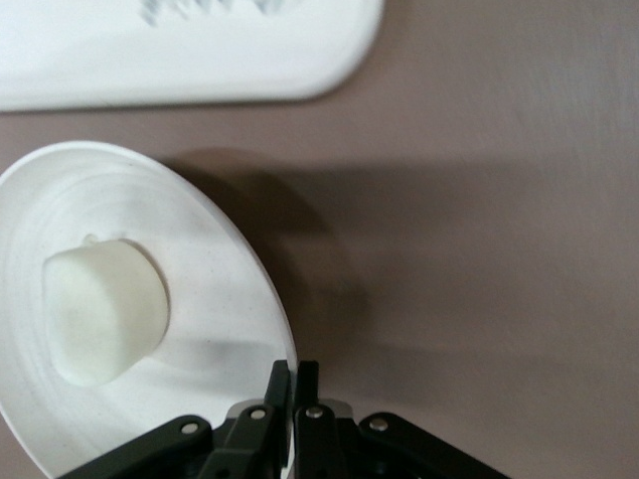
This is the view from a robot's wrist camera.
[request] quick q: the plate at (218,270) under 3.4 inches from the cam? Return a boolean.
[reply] false
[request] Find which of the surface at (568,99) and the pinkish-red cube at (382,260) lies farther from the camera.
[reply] I'd need a view that shows the pinkish-red cube, and this one doesn't.
